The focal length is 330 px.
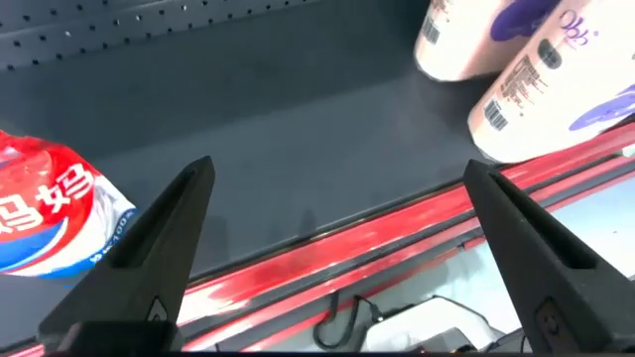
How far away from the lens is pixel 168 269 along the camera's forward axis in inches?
3.36

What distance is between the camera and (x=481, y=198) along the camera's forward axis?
11.7 cm

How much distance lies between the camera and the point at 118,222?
0.925 feet

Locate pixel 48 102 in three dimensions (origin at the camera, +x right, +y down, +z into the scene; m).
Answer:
(-0.297, -0.090, 0.358)

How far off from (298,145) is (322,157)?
1.18 inches

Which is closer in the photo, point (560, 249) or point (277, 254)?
point (560, 249)

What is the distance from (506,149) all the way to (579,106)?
0.076 meters

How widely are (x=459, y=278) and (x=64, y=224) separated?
1357 mm

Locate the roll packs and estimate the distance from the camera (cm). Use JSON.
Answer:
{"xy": [537, 89], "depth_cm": 26.8}

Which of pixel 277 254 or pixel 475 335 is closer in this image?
pixel 277 254

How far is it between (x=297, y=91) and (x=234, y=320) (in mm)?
519

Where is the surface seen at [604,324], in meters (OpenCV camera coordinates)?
(0.061, 0.030, 0.069)

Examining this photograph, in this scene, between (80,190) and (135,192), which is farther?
(135,192)

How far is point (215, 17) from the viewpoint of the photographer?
41.5cm

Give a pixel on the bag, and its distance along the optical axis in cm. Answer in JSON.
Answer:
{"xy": [50, 214], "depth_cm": 21.2}

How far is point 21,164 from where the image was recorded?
0.555ft

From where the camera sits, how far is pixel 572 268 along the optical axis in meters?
0.086

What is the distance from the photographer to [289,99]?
375mm

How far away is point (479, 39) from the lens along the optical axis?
0.329 metres
